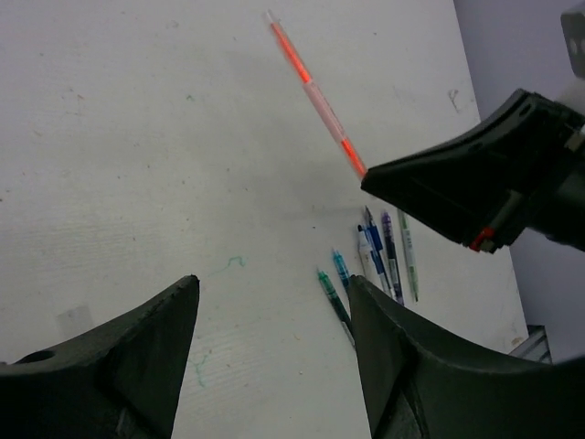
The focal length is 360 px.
What's the z-distance of pixel (527, 156) from the camera in mm? Answer in a sentence. Answer: It's 209 mm away.
Pixel (173, 245) — depth in mm? Answer in a sentence. Answer: It's roughly 278 mm from the lens.
Need to know the nearer one: pixel (249, 205) or pixel (24, 390). Answer in a sentence. Answer: Pixel (24, 390) is closer to the camera.
For this image, determine the depth of pixel (424, 344). Report lengths in mm. Tell me briefly. Answer: Close to 78 mm.
